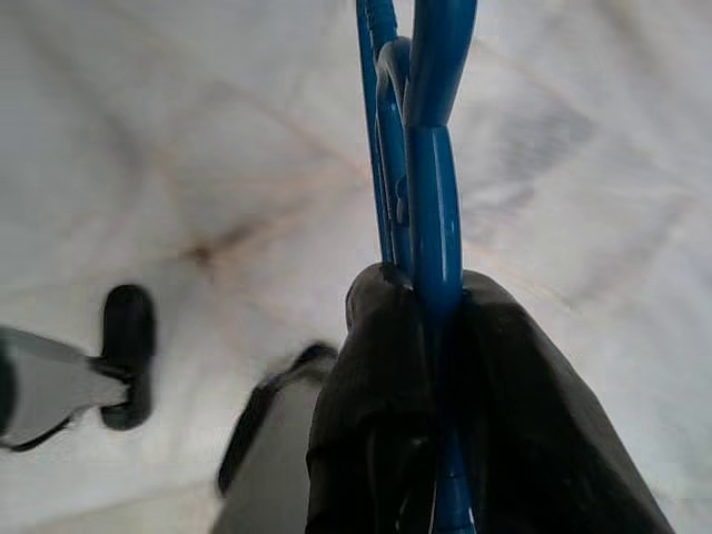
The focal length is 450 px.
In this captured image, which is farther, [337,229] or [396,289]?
[337,229]

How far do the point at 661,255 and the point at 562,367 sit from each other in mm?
757

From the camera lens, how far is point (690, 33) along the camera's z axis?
0.76 metres

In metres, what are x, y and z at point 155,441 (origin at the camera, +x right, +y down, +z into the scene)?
(-0.277, 0.241, 0.607)

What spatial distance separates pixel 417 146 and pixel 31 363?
422mm

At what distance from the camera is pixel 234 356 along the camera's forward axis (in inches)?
24.20

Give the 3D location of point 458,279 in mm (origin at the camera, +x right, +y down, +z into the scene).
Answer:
(17, 3, 76)

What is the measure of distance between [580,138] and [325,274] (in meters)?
0.43

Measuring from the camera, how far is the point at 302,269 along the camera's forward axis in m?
0.62

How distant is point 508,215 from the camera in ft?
2.12

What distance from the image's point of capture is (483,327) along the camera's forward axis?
6.6 centimetres

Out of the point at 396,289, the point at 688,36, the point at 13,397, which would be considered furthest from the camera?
the point at 688,36

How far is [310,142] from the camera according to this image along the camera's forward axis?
0.62 metres

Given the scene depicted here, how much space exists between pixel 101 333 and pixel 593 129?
0.76 m

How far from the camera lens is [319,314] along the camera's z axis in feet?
2.05

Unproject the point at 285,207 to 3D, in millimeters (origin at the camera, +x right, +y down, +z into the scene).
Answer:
(-101, -77, 617)

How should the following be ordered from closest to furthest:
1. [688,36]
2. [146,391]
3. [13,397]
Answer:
[13,397] < [146,391] < [688,36]

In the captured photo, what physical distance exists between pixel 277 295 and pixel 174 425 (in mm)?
226

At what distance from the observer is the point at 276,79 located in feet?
2.02

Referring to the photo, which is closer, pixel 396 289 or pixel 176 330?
pixel 396 289

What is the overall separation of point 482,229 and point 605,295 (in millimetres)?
215

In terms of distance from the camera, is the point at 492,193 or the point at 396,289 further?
the point at 492,193

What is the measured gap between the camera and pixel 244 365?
61.6cm
